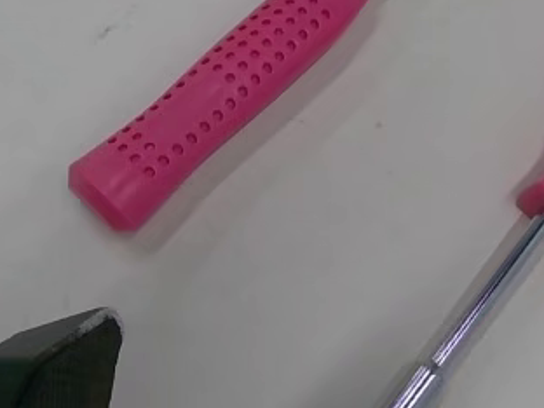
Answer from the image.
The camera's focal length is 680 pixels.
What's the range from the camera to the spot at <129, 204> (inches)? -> 6.6 in
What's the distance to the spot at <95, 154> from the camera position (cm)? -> 17.1 cm
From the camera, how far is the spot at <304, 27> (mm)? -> 187 mm
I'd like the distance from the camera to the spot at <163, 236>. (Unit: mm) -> 180 mm
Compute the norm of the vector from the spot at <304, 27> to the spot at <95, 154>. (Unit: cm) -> 6.4 cm
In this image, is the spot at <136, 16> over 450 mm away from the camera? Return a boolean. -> false
